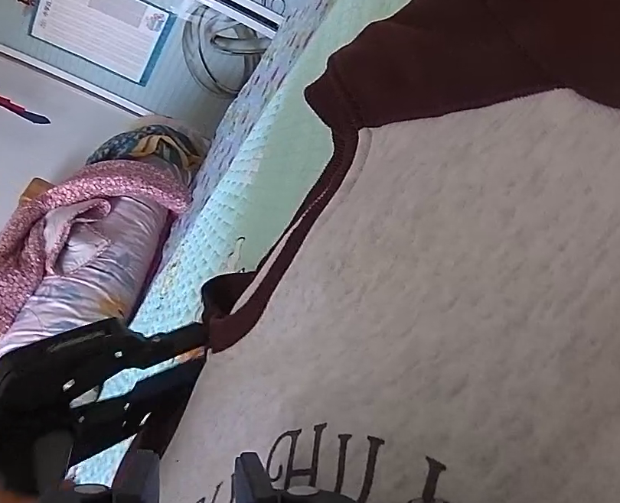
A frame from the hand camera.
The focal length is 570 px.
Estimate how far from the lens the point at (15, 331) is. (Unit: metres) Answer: It's about 1.097 m away.
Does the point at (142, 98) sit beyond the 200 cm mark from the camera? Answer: yep
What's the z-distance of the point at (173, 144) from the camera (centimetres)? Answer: The point at (173, 144) sits about 151.6 cm away.
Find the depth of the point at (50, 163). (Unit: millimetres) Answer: Depth: 2130 mm.
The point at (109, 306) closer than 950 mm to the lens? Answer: nope
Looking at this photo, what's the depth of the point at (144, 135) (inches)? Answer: About 59.8 in.
